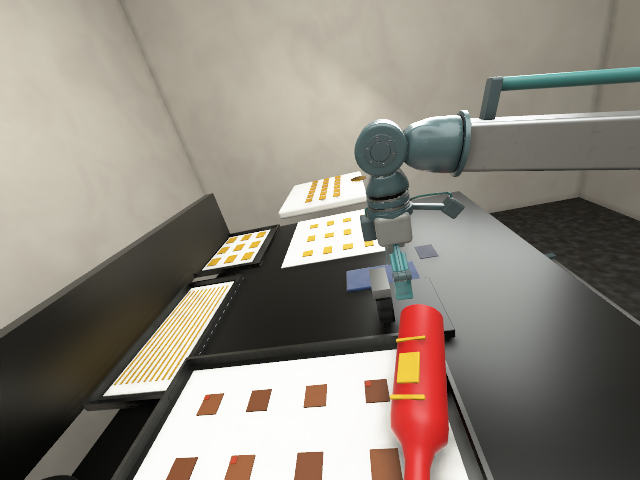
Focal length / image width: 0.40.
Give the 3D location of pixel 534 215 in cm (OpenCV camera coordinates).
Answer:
(191.9, -21.9, 241.7)

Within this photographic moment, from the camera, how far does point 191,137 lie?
100.08 inches

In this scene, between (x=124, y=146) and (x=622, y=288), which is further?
(x=124, y=146)

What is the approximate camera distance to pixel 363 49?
2138 millimetres

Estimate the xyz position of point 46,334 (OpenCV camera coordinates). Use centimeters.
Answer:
(-68.1, 23.5, 67.3)

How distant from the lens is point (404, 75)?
219.6 cm

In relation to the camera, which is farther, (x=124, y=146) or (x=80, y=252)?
(x=124, y=146)

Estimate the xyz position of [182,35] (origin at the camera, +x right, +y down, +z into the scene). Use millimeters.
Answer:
(-1113, -1655, 2187)

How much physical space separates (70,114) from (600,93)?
373.5 cm

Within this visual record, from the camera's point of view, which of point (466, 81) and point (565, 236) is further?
point (466, 81)

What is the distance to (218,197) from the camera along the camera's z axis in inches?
109.93

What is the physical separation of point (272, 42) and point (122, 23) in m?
1.170

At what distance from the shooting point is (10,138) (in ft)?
4.206

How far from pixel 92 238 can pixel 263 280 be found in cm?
121.2

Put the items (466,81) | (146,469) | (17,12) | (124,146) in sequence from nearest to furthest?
(146,469) < (17,12) < (124,146) < (466,81)

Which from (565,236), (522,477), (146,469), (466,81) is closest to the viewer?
(522,477)

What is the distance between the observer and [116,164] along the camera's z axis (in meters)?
1.829

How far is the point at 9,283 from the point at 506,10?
3391mm

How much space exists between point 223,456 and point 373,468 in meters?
0.284

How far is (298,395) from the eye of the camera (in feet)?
1.938

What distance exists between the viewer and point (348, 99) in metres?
2.303

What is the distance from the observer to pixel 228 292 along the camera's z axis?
3.486 ft

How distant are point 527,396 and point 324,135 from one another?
2.331 m
